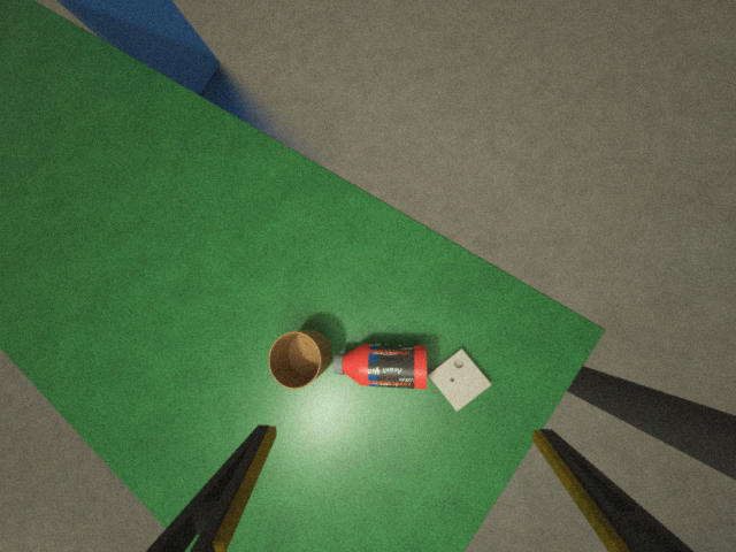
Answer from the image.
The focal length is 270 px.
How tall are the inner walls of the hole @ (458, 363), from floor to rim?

Approximately 0.7 cm

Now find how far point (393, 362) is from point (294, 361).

Approximately 16.7 cm

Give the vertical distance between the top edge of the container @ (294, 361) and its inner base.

Approximately 5.5 cm

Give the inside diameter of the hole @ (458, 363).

Approximately 1.3 cm

